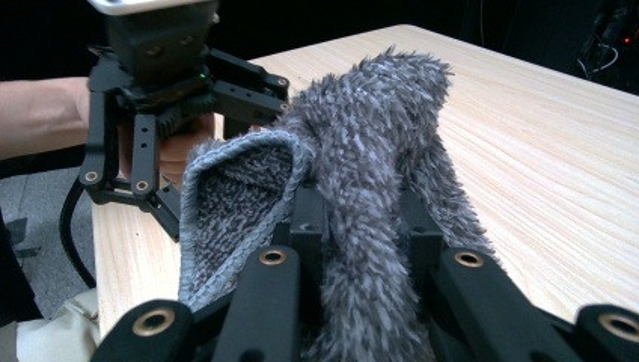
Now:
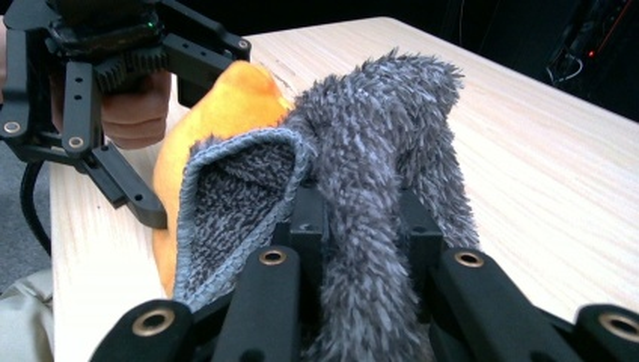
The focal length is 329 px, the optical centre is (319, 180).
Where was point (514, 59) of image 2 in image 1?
[541, 54]
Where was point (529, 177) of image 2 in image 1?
[571, 177]
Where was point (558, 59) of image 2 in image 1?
[590, 49]
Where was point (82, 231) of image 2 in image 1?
[122, 256]
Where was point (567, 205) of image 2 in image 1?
[618, 206]
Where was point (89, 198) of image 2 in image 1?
[128, 226]
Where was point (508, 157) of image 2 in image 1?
[546, 158]
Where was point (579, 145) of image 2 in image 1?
[625, 140]
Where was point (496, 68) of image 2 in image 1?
[524, 66]
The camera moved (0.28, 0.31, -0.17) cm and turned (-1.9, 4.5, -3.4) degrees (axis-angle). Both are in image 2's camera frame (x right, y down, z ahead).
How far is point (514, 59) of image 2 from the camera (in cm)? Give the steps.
Match in image 1: (541, 54)
Lens distortion: small
With the camera's turn undone = (541, 54) rotated by (1.9, -4.5, 3.4) degrees = (515, 60)
Parallax in x = 515 - 514 = 1 px, too small to triangulate
Depth by eye ~ 139.2 cm
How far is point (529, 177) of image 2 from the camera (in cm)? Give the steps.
Match in image 1: (571, 177)
Lens distortion: small
With the camera's turn undone = (571, 177) rotated by (1.9, -4.5, 3.4) degrees = (532, 180)
Parallax in x = 532 - 529 = 3 px, too small to triangulate
Depth by eye ~ 31.1 cm
